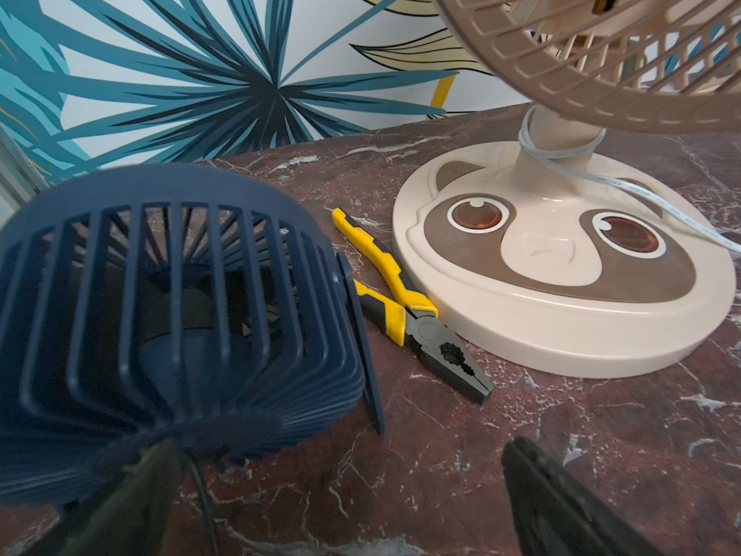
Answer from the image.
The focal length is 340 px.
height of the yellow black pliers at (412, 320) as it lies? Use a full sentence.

The yellow black pliers at (412, 320) stands 0.7 inches high.

